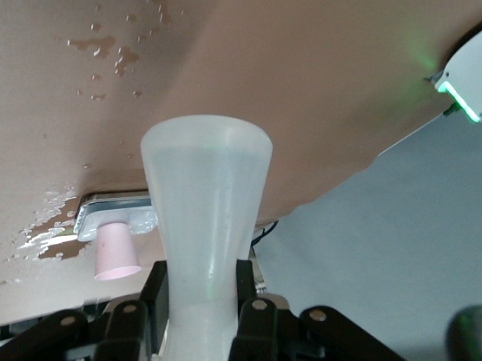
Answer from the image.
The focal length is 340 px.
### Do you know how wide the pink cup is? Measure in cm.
6.0

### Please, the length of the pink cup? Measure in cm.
9.2

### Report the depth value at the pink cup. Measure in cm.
55.9

